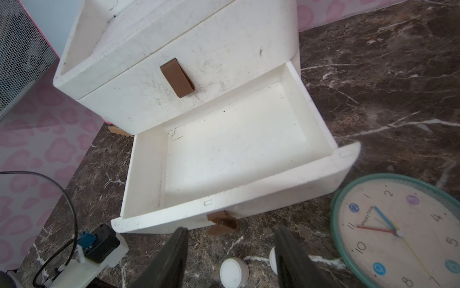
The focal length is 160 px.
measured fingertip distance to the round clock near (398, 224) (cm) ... 20.8
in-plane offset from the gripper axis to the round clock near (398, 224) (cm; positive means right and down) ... (18.8, 6.6)
